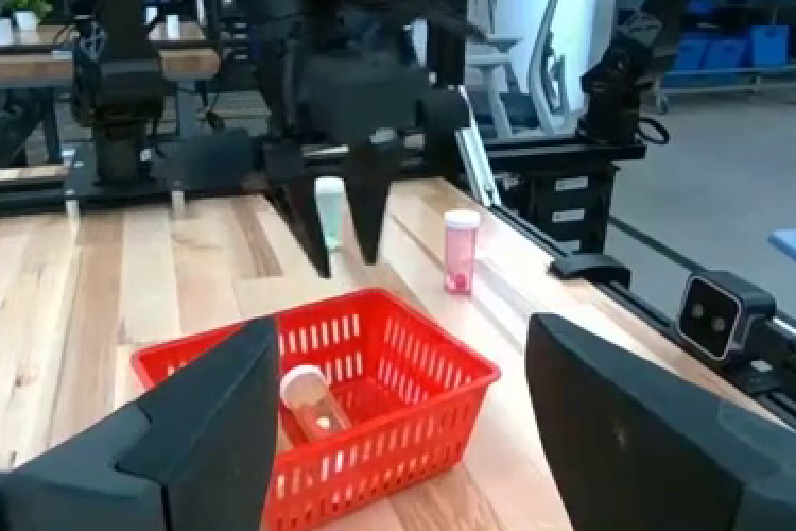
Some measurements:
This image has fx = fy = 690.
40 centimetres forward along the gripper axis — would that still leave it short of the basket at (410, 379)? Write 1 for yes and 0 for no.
0
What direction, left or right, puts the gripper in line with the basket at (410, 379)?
right
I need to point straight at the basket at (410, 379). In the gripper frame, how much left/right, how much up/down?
right by 2.5 centimetres / down by 15.7 centimetres
